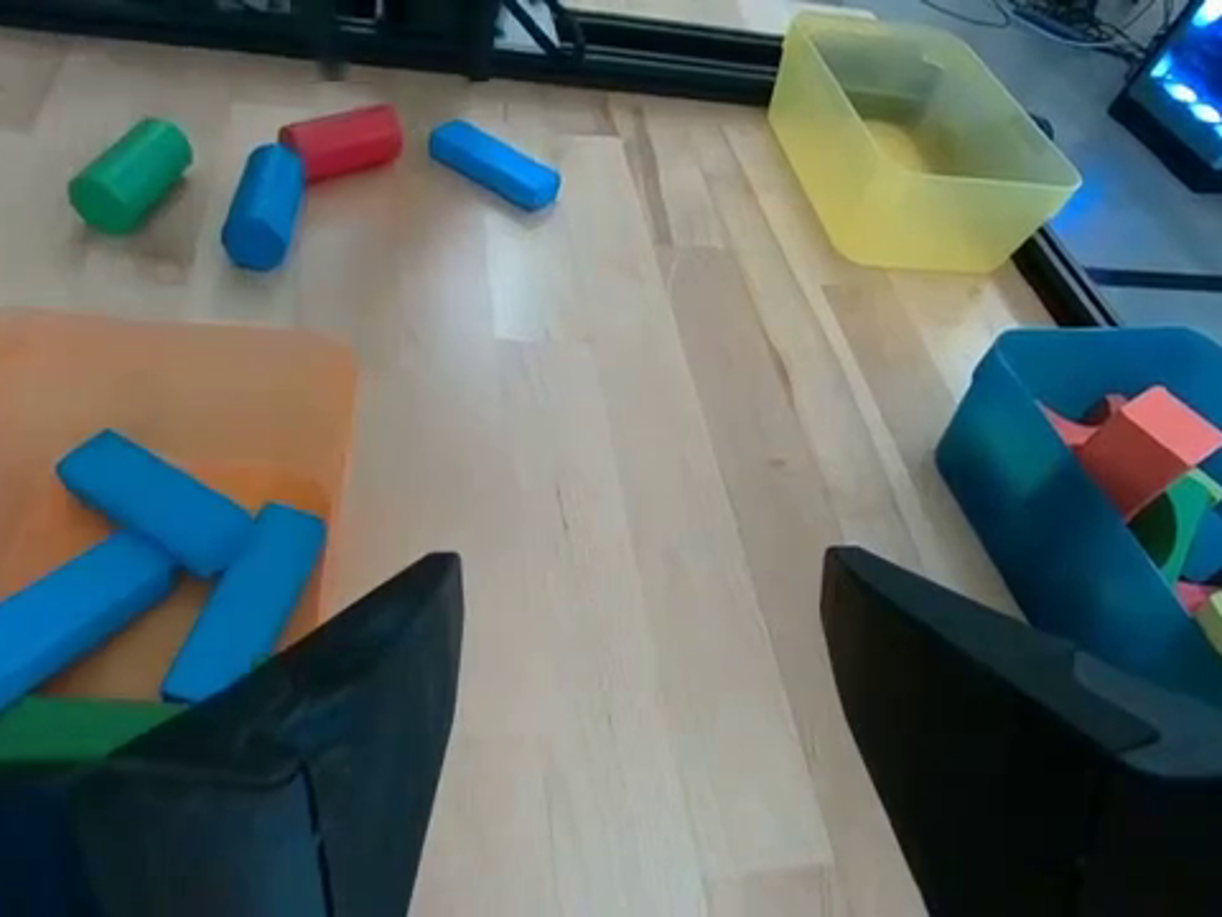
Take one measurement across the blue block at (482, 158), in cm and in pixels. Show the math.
Physical span ~ 8.0 cm
Edges: (432, 132), (555, 198)
Apparent span = sqrt((555 - 432)**2 + (198 - 132)**2) = 140 px
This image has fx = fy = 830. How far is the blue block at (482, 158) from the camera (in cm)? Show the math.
Distance from the camera = focal length * physical span / apparent span = 830 * 8.0 / 140 = 47.4 cm
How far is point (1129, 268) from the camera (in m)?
2.172
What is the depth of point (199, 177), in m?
0.430
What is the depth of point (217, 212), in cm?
41.5
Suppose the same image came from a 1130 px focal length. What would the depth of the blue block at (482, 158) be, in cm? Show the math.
Distance from the camera = focal length * physical span / apparent span = 1130 * 8.0 / 140 = 64.6 cm
